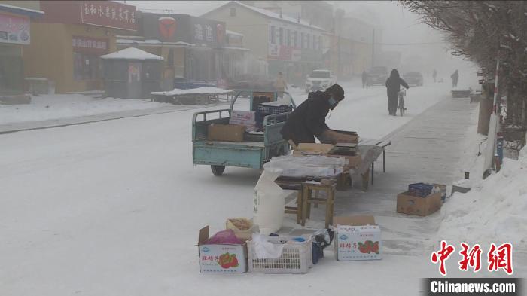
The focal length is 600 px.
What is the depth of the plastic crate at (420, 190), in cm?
810.2
